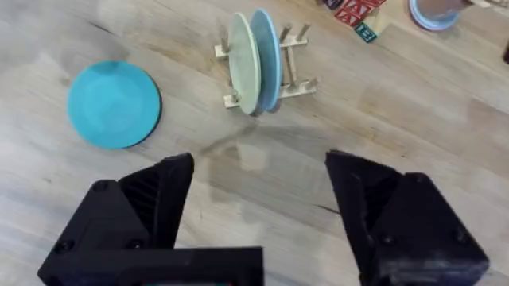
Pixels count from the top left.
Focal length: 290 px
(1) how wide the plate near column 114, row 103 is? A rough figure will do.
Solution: roughly 0.12 meters
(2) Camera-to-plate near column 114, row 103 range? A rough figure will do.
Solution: roughly 0.38 meters
